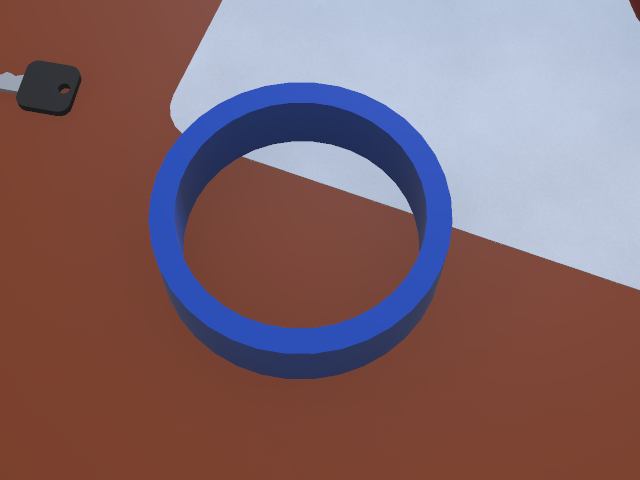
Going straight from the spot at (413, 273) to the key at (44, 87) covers 5.8 inches.
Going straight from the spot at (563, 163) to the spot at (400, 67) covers 2.6 inches.
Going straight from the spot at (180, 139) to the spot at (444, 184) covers 3.3 inches.
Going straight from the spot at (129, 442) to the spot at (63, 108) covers 4.6 inches.
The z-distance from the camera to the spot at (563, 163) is 13.5 inches.
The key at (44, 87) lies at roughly 13.8 inches from the camera.
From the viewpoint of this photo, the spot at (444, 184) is 12.2 inches away.
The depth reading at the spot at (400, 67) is 14.1 inches.
